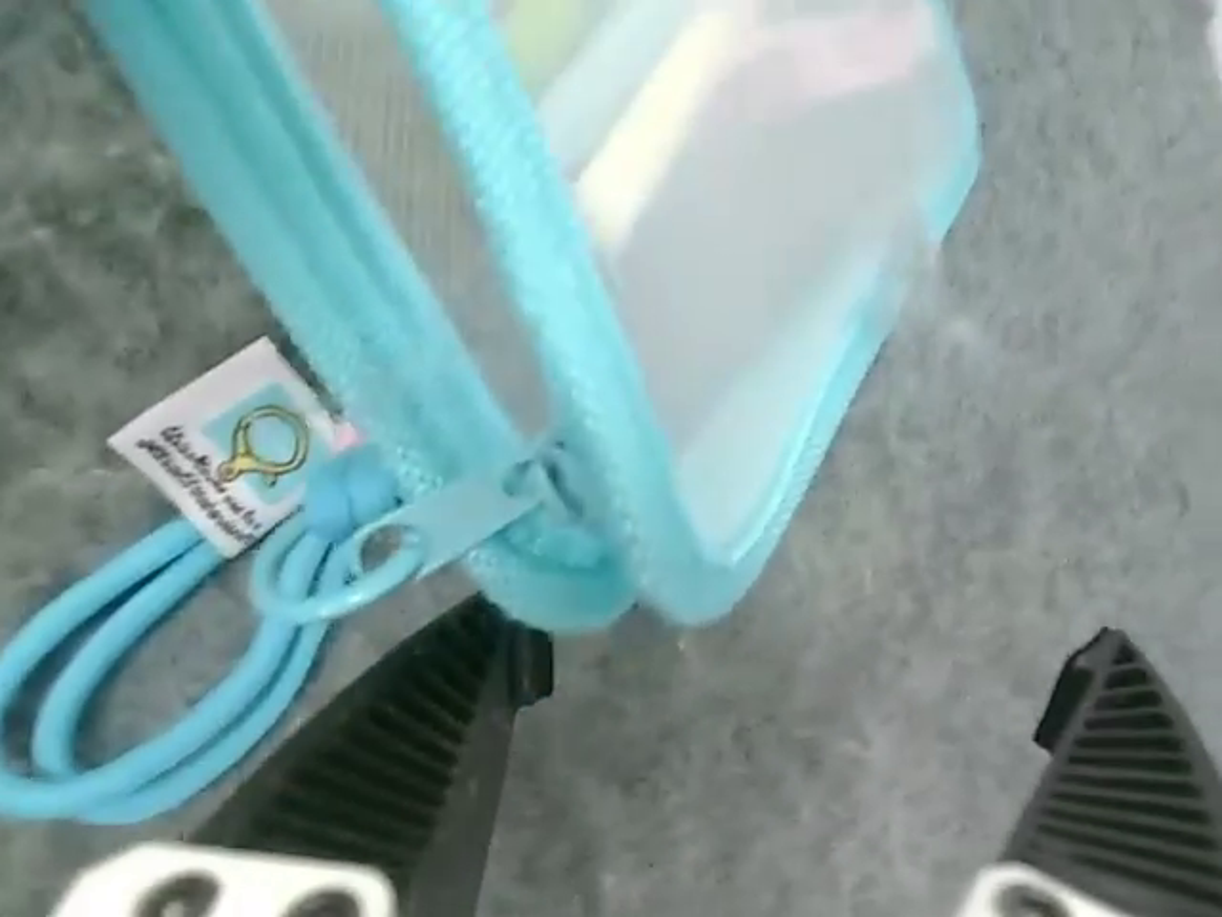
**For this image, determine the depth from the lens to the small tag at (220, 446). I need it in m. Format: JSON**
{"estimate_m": 0.15}

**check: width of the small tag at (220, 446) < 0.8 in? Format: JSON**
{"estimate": false}

